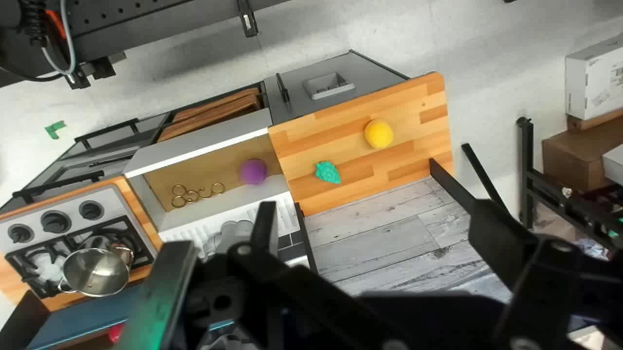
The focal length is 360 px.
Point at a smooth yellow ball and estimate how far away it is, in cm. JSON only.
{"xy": [379, 134], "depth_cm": 77.5}
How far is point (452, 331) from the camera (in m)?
0.085
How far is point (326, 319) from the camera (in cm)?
7.9
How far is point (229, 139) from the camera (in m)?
0.785
